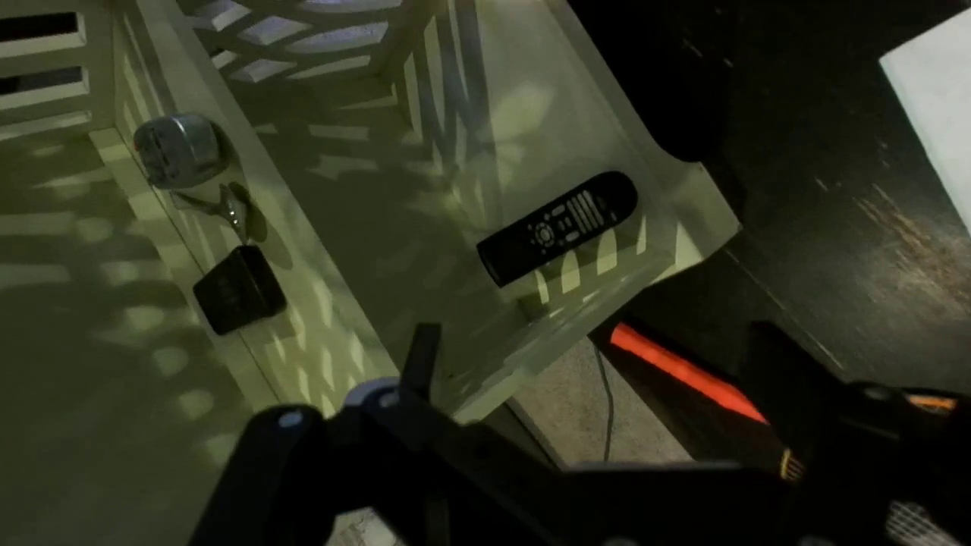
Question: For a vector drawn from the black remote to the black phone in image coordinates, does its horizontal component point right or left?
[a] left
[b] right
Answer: a

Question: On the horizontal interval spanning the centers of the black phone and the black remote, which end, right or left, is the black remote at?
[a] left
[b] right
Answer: b

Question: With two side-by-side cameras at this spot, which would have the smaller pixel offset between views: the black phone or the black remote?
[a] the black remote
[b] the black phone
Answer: a

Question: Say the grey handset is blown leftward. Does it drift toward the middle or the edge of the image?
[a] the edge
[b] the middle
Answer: a

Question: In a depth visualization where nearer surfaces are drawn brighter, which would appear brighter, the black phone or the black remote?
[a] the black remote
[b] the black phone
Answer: b

